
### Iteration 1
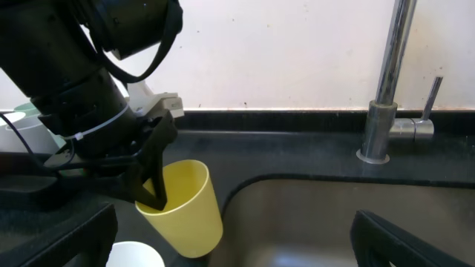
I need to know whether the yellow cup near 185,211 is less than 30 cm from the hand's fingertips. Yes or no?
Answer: yes

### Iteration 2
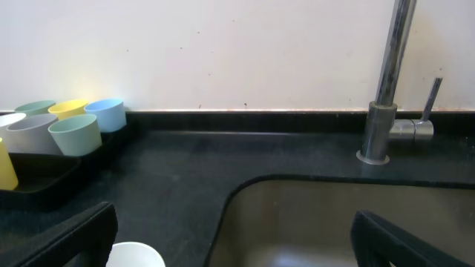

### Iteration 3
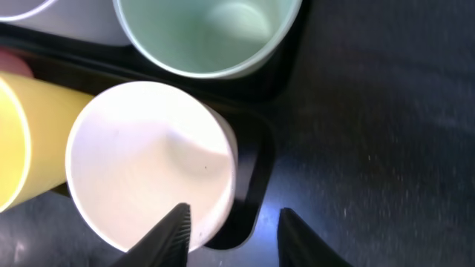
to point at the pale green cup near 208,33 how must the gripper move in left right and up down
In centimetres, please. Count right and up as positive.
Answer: -2.3, +5.5
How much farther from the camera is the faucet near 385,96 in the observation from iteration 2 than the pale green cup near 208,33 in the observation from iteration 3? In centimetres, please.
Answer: 17.0
